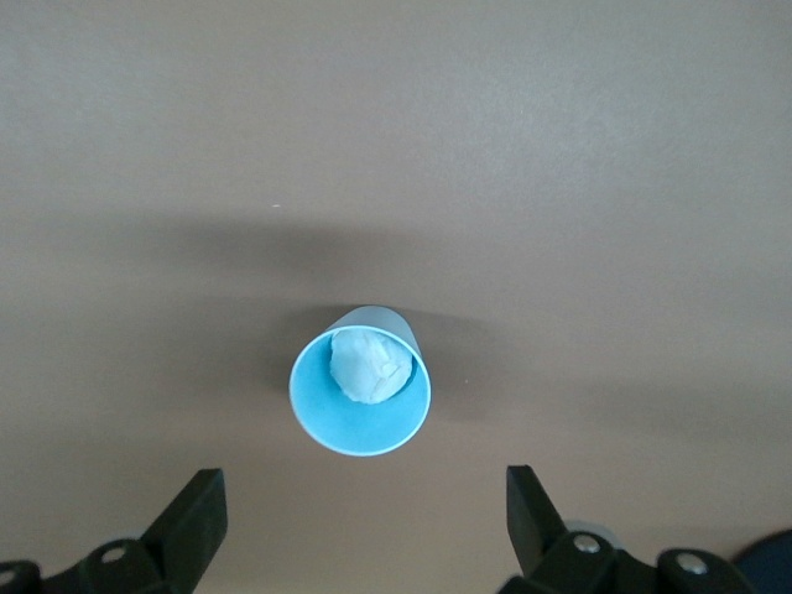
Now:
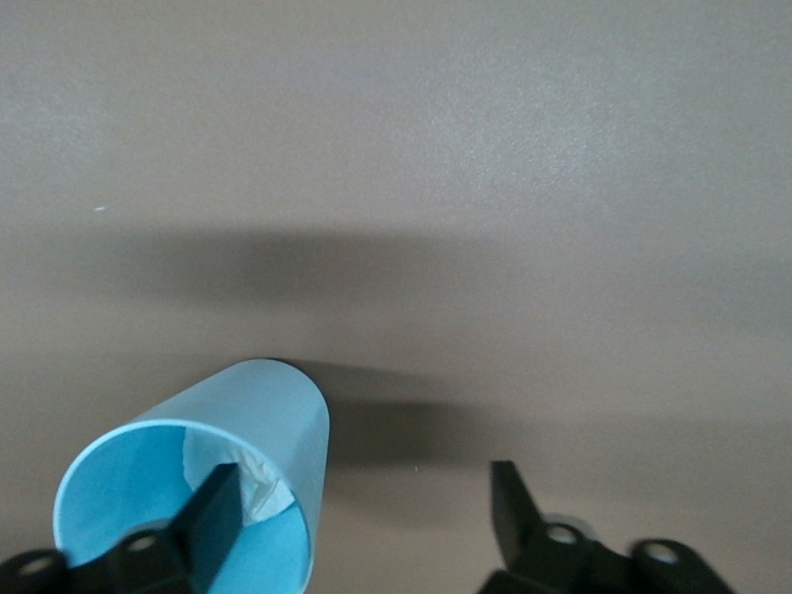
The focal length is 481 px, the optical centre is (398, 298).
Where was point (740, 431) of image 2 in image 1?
[678, 363]
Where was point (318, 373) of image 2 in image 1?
[408, 315]
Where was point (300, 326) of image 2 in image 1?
[398, 284]
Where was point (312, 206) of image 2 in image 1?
[412, 207]
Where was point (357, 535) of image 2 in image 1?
[424, 426]
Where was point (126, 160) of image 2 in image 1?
[294, 173]
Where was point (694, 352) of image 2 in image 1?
[650, 310]
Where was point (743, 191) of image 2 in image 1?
[684, 209]
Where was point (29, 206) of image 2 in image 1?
[227, 200]
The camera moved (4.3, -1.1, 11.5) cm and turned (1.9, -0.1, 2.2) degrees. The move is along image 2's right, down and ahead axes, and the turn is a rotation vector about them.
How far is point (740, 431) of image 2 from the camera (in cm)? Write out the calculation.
In image 1: (678, 363)
Lens distortion: small
Without the rotation = (678, 363) rotated by (-1.9, 0.1, -2.2) degrees = (683, 368)
Disparity in y = 368 - 431 = -63 px
Pixels from centre = 368 - 298 = 70 px
Depth = (focal length × move down - pixels from centre × move ahead) / disparity = (481 × (-1.1) - 70 × 11.5) / (-63) = (-529.1 - 805) / (-63) = -1334.1 / (-63) = 21.2 cm
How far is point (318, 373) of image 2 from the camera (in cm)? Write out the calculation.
In image 1: (408, 315)
Lens distortion: small
Without the rotation = (408, 315) rotated by (-1.9, 0.1, -2.2) degrees = (410, 331)
Disparity in x = 410 - 318 = 92 px
Pixels from centre = 410 - 398 = 12 px
Depth = (focal length × move right - pixels from centre × move ahead) / disparity = (481 × 4.3 - 12 × 11.5) / 92 = (2068.3 - 138) / 92 = 1930.3 / 92 = 21.0 cm
